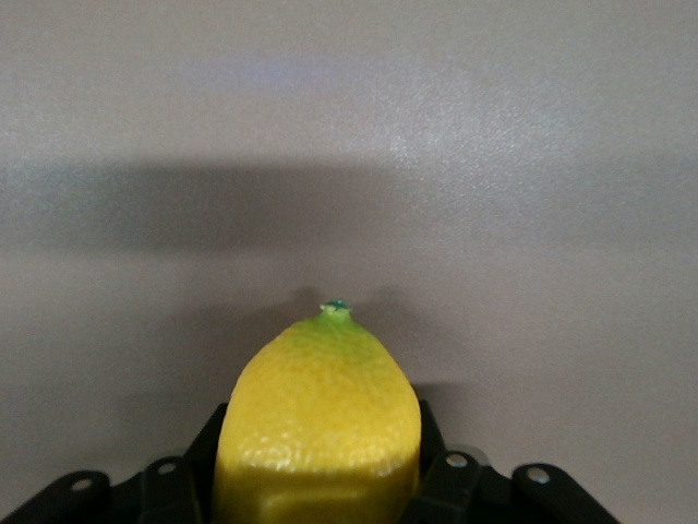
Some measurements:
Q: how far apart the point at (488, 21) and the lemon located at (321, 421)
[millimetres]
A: 135
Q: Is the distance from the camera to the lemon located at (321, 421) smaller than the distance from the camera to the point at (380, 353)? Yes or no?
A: Yes
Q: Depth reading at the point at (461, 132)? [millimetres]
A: 145
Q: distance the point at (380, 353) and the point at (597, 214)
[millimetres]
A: 95
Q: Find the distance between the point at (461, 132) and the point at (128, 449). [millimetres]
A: 176
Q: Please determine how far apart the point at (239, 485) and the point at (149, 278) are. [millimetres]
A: 85
